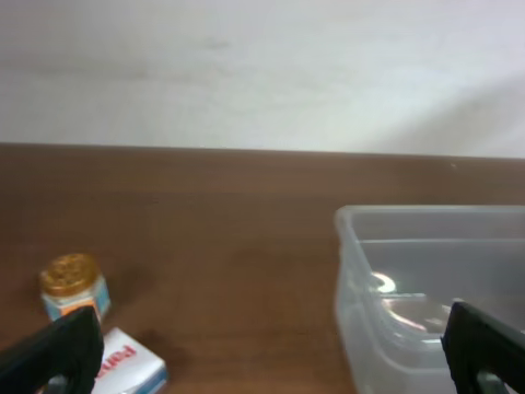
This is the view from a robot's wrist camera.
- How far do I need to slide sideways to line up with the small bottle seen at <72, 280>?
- 6.0 in left.
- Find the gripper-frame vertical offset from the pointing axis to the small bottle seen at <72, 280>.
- 3.9 in down.
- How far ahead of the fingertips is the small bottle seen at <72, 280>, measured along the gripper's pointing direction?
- 5.4 in.
